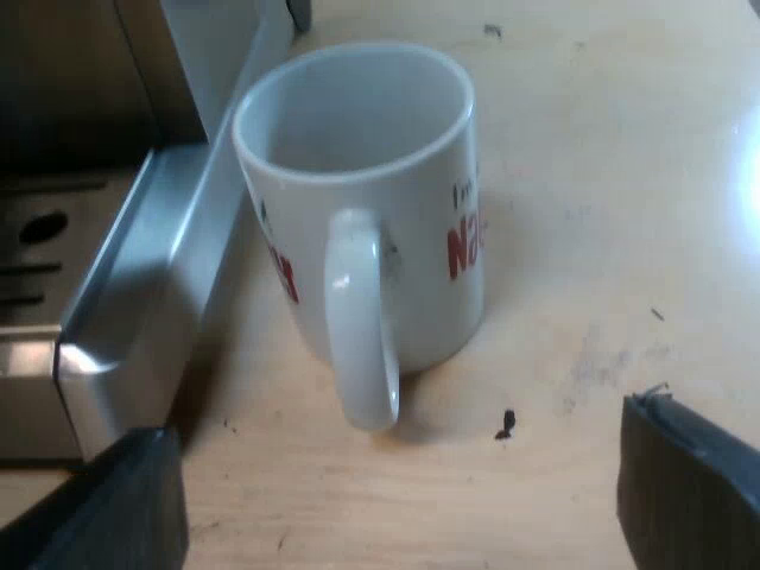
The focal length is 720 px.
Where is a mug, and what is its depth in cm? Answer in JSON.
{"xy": [367, 203], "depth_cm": 22.2}
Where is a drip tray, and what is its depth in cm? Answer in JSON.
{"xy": [120, 297], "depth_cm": 25.3}
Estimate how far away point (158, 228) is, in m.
0.279
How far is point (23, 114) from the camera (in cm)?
31.3
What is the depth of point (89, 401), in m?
0.239
